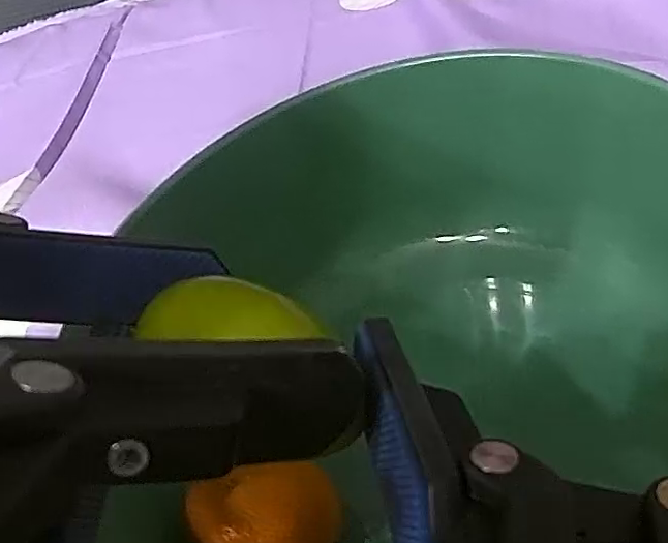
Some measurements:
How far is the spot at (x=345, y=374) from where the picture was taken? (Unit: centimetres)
9.1 cm

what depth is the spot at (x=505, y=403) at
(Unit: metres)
0.202 m

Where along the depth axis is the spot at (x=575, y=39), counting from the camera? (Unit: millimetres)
306 mm

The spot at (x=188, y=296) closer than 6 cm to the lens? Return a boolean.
false

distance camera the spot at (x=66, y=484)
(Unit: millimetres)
58 mm

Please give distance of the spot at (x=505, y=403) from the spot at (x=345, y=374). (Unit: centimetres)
12.8 cm

